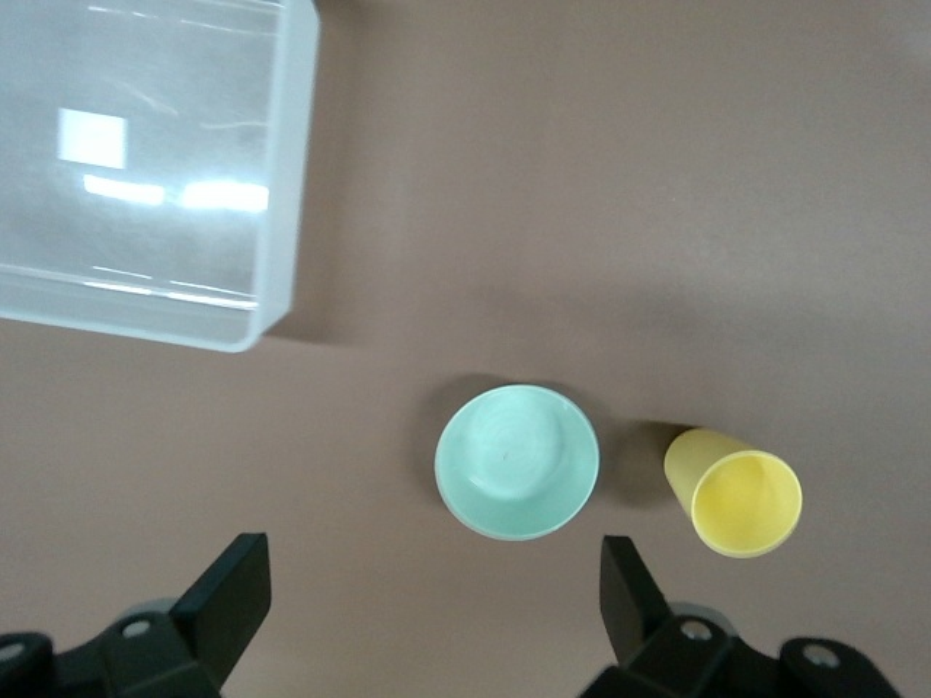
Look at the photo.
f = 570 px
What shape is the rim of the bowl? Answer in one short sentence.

The rim of the bowl is round.

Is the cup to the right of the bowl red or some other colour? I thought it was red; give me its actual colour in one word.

Yellow

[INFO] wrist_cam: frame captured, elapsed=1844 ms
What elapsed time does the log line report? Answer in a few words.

1844 ms

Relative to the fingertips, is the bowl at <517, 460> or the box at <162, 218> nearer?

bowl

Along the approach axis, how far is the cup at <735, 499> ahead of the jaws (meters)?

0.245

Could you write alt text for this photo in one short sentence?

A robot gripper reaches toward a pale teal bowl and a yellow cup, with a clear plastic bin nearby.

